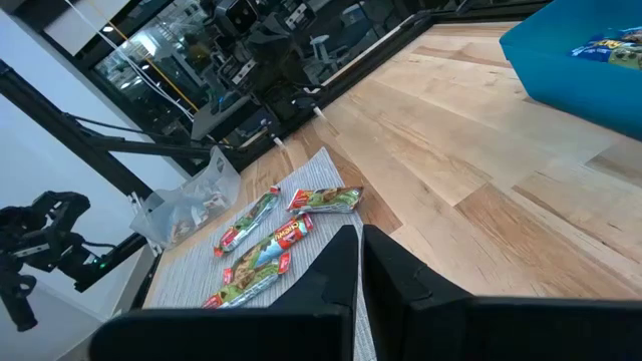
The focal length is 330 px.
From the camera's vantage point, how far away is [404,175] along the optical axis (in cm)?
36.6

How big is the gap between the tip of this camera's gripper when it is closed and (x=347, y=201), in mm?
261

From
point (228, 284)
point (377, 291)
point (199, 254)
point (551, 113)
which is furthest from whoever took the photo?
point (199, 254)

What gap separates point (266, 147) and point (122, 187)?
31.4cm

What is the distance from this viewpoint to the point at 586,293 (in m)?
0.183

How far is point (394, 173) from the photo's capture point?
380 millimetres

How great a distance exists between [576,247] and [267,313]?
0.239 meters

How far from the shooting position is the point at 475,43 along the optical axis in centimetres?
51.4

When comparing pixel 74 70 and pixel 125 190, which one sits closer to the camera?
pixel 125 190

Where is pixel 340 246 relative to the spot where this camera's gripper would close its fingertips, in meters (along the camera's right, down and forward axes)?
(-0.007, -0.002, -0.024)

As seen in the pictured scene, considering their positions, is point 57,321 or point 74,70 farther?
point 74,70

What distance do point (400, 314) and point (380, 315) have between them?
0.014 metres

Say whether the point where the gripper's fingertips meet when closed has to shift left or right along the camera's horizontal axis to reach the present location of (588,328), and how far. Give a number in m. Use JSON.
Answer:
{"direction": "right", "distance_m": 0.017}

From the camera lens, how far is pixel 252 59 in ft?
1.670

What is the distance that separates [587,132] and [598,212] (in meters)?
0.086

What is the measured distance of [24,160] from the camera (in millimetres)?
2494

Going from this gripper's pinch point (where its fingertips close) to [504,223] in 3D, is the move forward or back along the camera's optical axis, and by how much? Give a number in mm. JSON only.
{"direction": "forward", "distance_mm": 138}

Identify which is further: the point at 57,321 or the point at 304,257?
the point at 57,321

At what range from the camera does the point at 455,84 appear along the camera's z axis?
1.489 ft

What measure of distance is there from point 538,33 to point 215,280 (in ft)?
1.563

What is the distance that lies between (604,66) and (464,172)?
5.13 inches

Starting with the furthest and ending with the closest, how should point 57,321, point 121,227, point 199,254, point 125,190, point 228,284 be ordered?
point 121,227 > point 57,321 > point 125,190 > point 199,254 > point 228,284

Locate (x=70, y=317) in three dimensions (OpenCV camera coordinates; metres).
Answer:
(-1.886, 1.002, 2.371)

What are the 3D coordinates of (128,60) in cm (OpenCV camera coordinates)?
(-190.6, -116.8, 310.9)

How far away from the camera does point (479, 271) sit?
0.231 meters

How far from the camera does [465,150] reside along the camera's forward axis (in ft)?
1.102

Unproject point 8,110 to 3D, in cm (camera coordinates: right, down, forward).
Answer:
(-241.0, -53.7, 244.2)
